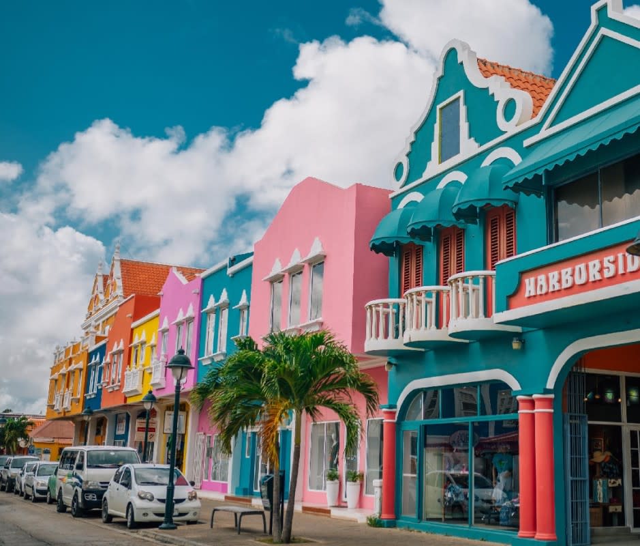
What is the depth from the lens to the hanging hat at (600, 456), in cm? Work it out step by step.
Edge pixels: (592, 457), (610, 457)
Real span across the line of sight ≈ 33.9 cm
Apparent span = 610 − 592 = 18 px
Focal length ≈ 790 px
Distance from the camera = focal length × real span / apparent span = 790 × 33.9 / 18 = 1487.8 cm
